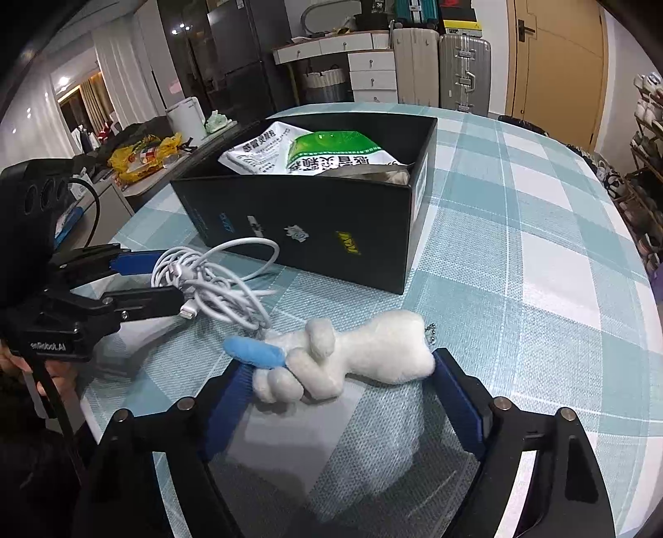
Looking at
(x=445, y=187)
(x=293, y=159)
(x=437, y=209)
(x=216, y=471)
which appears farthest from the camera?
(x=445, y=187)

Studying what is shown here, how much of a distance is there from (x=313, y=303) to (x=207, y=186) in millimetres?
103

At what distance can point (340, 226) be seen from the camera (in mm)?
124

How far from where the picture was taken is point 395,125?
167 mm

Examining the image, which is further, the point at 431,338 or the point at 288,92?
the point at 288,92

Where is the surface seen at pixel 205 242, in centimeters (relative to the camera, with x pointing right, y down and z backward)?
(-12.4, -4.0, -20.2)

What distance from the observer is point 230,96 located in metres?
1.871

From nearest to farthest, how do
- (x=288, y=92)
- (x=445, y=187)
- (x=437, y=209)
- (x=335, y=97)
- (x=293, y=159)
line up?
(x=293, y=159) → (x=437, y=209) → (x=445, y=187) → (x=335, y=97) → (x=288, y=92)

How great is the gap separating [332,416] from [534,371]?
0.114 m

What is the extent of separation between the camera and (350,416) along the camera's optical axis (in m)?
0.112

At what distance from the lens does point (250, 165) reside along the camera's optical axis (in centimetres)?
16.2

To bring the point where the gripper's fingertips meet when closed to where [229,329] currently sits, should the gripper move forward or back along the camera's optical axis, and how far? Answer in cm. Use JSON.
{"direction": "forward", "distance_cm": 2.2}

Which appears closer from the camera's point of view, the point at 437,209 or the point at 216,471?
the point at 216,471

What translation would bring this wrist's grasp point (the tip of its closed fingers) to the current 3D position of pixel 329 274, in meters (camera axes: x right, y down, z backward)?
(-0.010, -0.044, -0.033)

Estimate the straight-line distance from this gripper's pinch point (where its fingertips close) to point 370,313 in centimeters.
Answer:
3.1

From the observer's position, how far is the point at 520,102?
128.2cm

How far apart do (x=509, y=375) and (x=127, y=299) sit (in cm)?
21.2

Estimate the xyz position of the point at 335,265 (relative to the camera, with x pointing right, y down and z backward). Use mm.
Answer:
(-5, -13, -152)

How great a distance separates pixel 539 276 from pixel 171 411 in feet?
0.722

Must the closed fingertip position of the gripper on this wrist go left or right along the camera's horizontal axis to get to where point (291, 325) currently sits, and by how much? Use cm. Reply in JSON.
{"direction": "left", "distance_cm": 3.2}

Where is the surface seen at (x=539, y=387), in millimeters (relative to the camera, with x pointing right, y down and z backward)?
(108, 56, -102)

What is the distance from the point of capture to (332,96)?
1591 millimetres

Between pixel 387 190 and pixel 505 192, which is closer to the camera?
pixel 387 190

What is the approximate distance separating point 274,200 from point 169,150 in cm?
96.6

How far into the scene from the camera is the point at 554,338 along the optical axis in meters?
0.116

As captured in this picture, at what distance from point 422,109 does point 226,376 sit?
54.4 centimetres

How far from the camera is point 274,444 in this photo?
10.6cm
